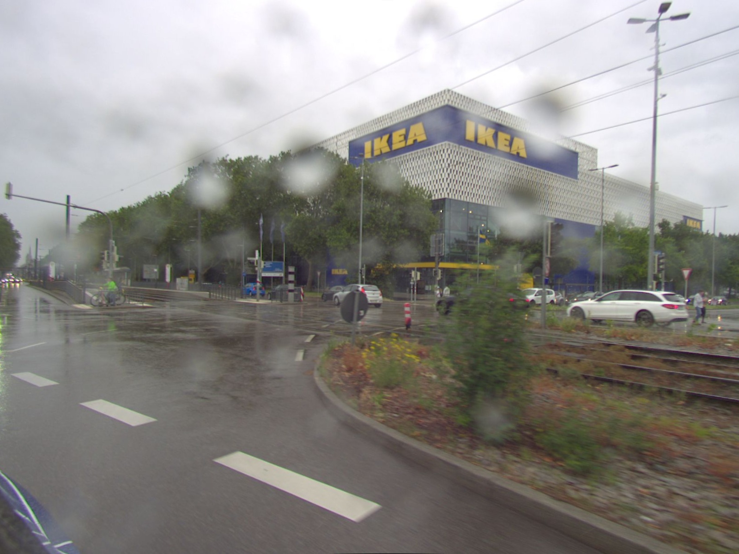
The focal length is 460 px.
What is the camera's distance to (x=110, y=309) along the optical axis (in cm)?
2489

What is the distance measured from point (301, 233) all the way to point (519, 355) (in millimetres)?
53695

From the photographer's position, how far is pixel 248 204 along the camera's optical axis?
67.3 metres

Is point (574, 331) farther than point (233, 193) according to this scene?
No

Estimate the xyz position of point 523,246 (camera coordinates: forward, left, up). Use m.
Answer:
(55.78, -18.86, 3.62)

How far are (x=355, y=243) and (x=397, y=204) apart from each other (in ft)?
23.0

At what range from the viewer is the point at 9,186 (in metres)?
25.8

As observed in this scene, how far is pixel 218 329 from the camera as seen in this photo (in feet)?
49.4

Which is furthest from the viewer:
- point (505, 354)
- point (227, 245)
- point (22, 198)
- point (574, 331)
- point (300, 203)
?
point (227, 245)

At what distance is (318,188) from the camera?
6632 centimetres

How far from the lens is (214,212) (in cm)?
6399

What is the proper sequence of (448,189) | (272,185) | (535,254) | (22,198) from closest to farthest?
(22,198) < (535,254) < (272,185) < (448,189)

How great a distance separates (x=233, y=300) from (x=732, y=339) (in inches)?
1298

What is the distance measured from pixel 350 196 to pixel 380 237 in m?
7.86

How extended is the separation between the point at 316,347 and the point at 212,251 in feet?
242

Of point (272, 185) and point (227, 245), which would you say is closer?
point (272, 185)

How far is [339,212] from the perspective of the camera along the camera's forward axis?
57429mm

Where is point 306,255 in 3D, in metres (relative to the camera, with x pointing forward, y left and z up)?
(61.30, 8.24, 2.80)

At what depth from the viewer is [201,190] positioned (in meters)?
70.2

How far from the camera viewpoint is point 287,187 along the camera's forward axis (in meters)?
67.0

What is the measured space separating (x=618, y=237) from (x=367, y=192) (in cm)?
4540

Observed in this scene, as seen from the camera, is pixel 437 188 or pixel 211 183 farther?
pixel 437 188

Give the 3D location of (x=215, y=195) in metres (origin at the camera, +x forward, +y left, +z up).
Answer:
(68.54, 22.54, 11.58)
